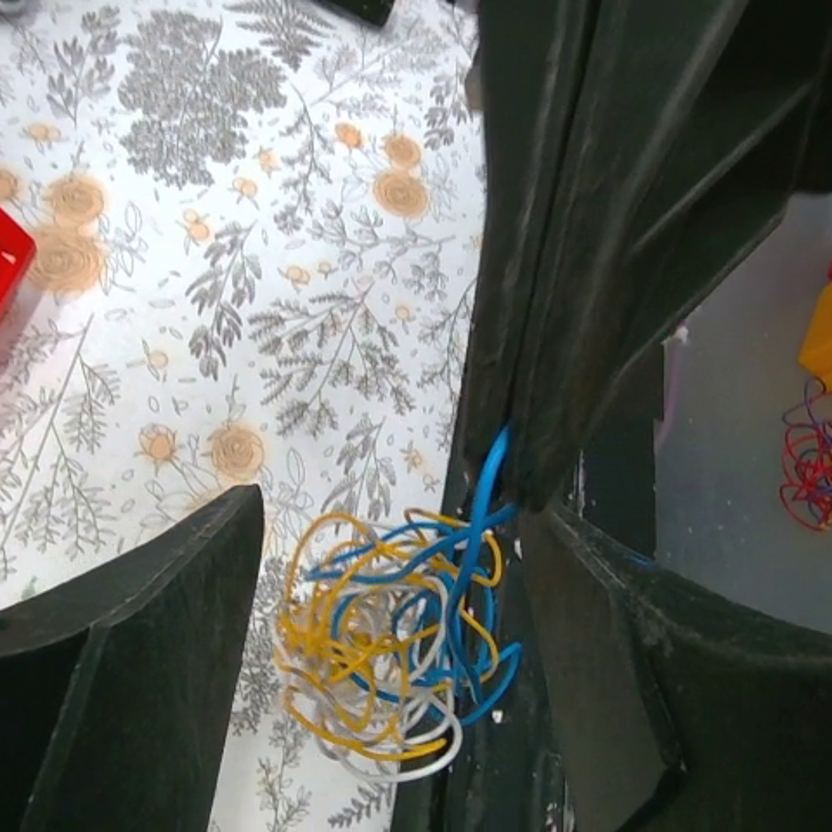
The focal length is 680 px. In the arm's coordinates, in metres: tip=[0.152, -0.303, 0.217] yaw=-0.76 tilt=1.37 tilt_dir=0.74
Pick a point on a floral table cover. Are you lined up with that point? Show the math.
Floral table cover: at (243, 181)
Spot straight below the gripper: (391, 504)
Offset right in the picture: about -0.038 m
Offset up in the picture: about 0.275 m
Picture right, in the arm's axes = (cos(yaw), sin(yaw)) = (cos(-0.76), sin(-0.76)) = (0.725, -0.689)
Picture up, in the arm's axes = (-sin(yaw), cos(yaw)) = (0.689, 0.725)
Move = offset right * picture right + offset up * picture up = -0.038 * (0.725, -0.689) + 0.275 * (0.689, 0.725) = (0.162, 0.226) m
Target = tip + move = (0.152, -0.303) + (0.162, 0.226) = (0.314, -0.077) m
Distance to move = sqrt(0.162^2 + 0.226^2) = 0.278 m
Lined up (within 0.02 m)? 0.278 >= 0.02, so no
